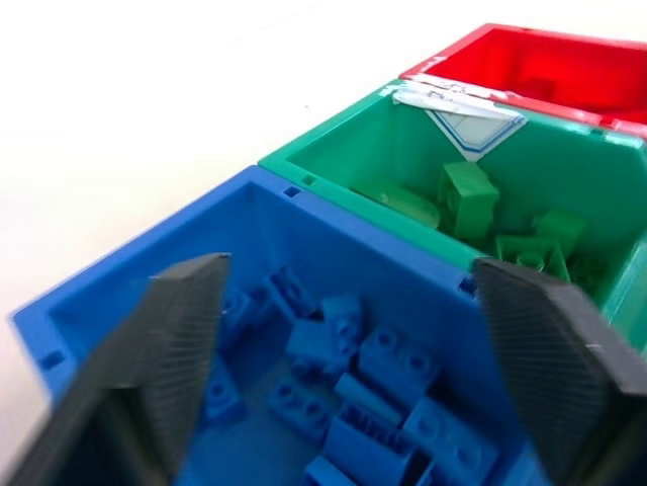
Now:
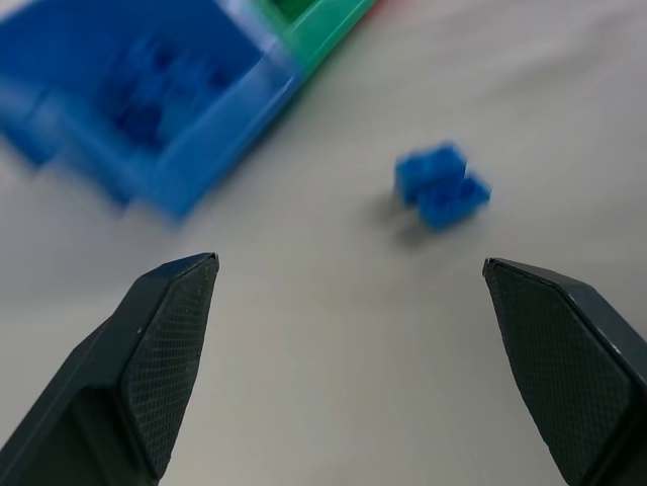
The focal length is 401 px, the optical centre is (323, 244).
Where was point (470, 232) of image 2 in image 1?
out of view
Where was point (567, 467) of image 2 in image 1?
on the gripper
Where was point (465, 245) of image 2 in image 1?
out of view
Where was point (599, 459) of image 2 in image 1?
on the gripper
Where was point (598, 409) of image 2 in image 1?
on the gripper
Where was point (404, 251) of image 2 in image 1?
out of view
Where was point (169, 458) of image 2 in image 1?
on the gripper
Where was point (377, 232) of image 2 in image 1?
out of view
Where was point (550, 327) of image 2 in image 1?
on the gripper
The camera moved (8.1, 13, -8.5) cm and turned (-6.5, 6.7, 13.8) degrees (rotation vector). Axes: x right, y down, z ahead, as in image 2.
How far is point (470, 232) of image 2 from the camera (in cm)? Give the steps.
Match in image 1: out of view, so can't triangulate
Depth by eye ~ 18.6 cm
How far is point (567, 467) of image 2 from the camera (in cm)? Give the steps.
Match in image 1: it moves with the camera, so can't triangulate
Depth by eye ~ 6.9 cm
